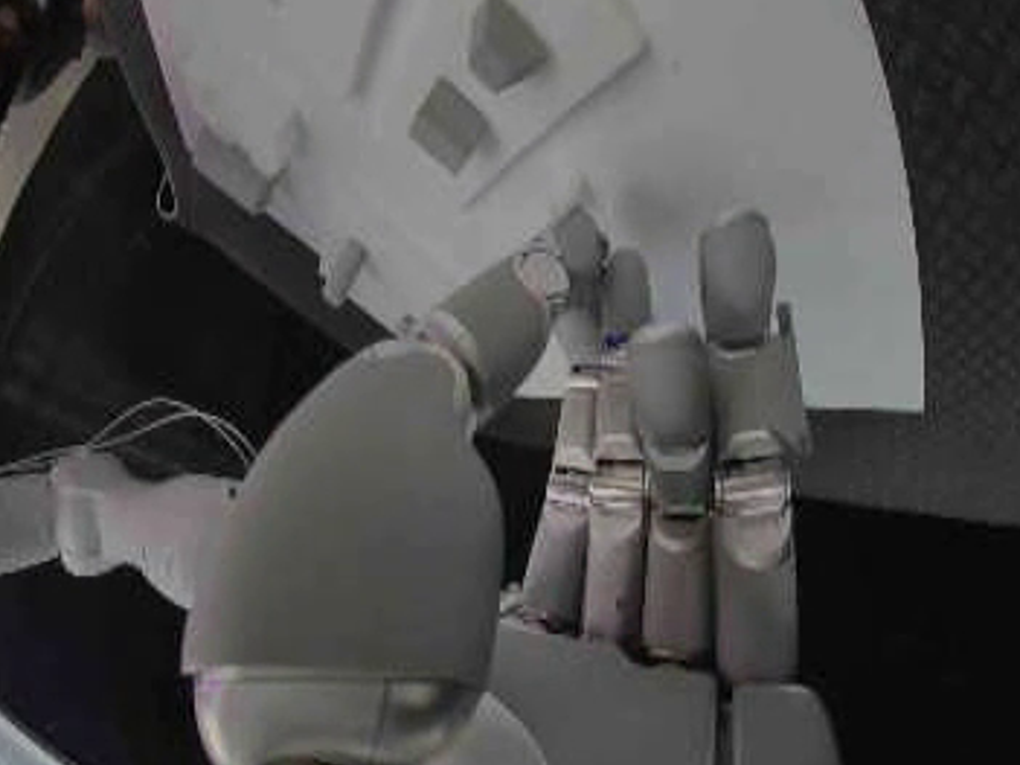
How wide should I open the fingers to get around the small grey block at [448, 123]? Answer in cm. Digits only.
2.1
